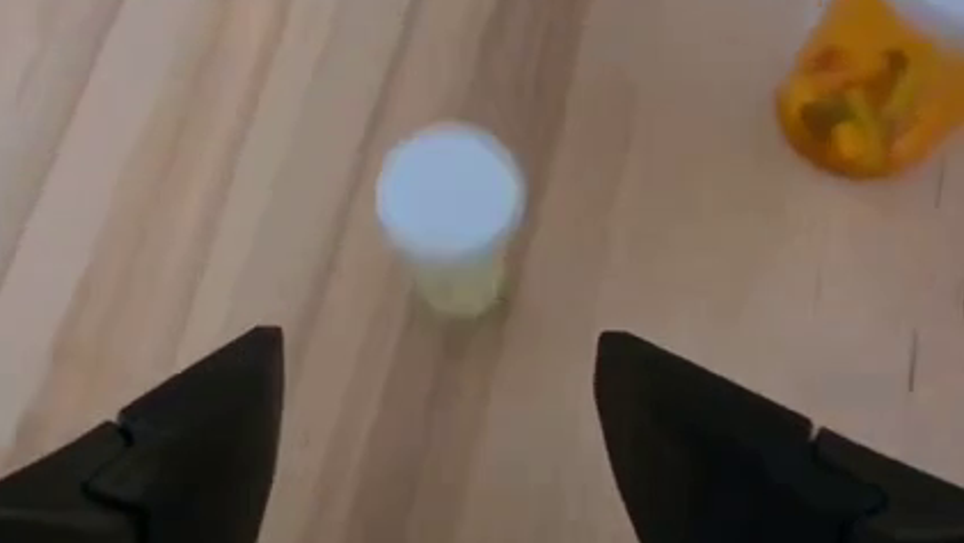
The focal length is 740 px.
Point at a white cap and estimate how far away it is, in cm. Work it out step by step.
Location: (449, 202)
Opposite edges: (383, 228), (515, 163)
Size in the image = √((515 - 383)² + (228 - 163)²) = 147 px
Actual size ≈ 2.7 cm
Depth = focal length · actual size / size in the image = 740 · 2.7 / 147 = 13.6 cm
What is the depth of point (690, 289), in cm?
18.5
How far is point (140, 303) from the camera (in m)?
0.203
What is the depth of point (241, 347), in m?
0.099
